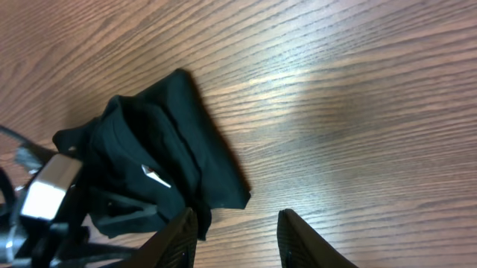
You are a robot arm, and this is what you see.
Distance from the jaw tips to the black fabric at (x=153, y=130) along the approach axis?
About 6.9 in
what sideways move puts the gripper in line with the black fabric at (x=153, y=130)?
Left 3.7 in
